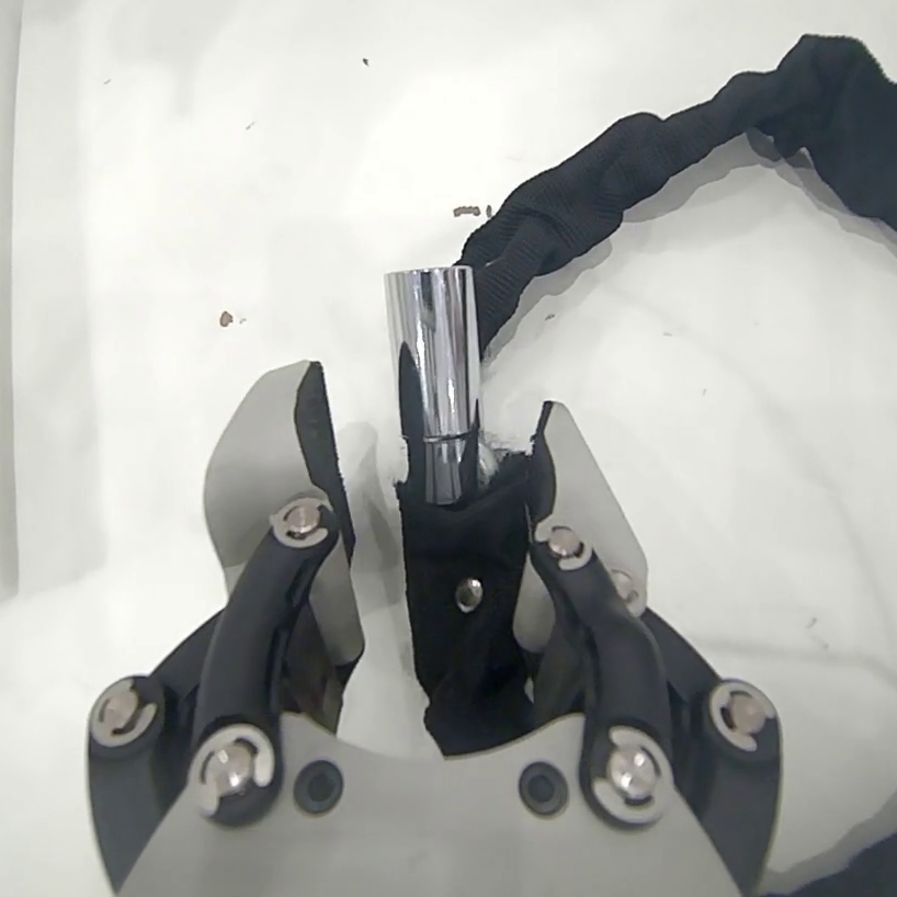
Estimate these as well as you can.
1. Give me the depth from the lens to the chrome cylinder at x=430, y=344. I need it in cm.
About 10.8 centimetres
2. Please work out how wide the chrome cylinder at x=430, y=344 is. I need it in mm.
About 17 millimetres
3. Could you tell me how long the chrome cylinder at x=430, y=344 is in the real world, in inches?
About 1.9 inches
